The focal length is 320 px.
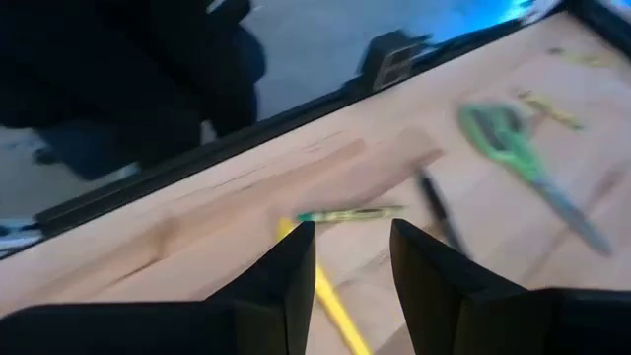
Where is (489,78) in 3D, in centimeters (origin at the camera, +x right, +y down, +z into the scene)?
(20.8, -12.2, 39.3)

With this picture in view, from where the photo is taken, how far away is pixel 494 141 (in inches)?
13.20

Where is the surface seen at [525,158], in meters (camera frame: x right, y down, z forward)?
(0.210, -0.020, 0.326)

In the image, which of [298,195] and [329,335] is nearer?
[329,335]

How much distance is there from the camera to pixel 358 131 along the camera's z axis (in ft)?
1.008

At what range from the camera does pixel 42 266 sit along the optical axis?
0.651ft

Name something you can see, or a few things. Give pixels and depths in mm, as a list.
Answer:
- yellow pencil [330,295]: 221 mm

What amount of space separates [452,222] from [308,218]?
0.128m

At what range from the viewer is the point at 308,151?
0.931 feet

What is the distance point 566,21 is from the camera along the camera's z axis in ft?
1.664

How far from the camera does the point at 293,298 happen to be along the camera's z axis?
66mm

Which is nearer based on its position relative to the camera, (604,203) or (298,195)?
(298,195)

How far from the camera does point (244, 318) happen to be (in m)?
0.040

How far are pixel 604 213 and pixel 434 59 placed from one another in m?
0.243

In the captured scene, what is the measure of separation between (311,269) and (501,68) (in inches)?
16.94

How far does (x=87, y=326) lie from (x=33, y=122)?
661 millimetres

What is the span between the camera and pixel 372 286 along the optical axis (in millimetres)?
236
